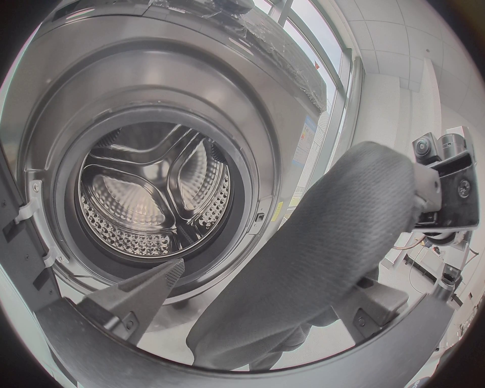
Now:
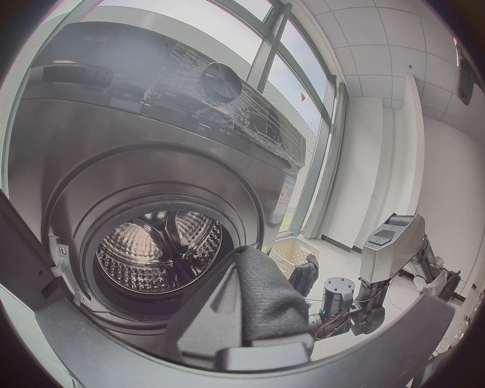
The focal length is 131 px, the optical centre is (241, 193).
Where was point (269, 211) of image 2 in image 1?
[287, 154]
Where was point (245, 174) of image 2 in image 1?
[261, 94]
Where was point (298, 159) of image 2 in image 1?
[319, 98]
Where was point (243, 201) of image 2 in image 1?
[258, 130]
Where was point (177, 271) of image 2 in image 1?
[182, 237]
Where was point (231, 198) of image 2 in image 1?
[242, 122]
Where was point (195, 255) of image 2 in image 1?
[200, 221]
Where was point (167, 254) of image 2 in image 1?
[170, 219]
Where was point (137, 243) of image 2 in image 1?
[135, 207]
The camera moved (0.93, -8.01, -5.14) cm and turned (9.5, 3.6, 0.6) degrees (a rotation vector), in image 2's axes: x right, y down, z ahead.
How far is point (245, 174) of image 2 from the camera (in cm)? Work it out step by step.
Same point in image 1: (261, 94)
Lens distortion: too large to triangulate
Depth ≈ 23.3 cm
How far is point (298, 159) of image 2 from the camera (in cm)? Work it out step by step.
Same point in image 1: (319, 98)
Lens distortion: too large to triangulate
Depth ≈ 31.5 cm
